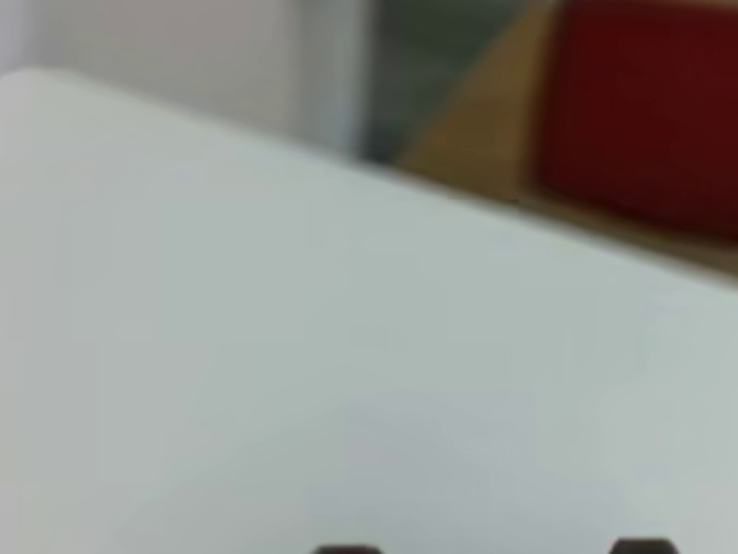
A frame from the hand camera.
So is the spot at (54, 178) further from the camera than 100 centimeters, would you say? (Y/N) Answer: N.
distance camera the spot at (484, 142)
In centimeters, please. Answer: Estimated at 179.8 centimeters.
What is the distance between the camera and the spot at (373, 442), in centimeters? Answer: The depth is 52.7 centimeters.
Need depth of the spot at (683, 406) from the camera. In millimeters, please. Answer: Roughly 553 millimeters.
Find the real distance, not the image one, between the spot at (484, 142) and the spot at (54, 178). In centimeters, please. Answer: I'd say 118.9 centimeters.
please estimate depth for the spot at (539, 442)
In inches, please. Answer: Approximately 21.0 inches.
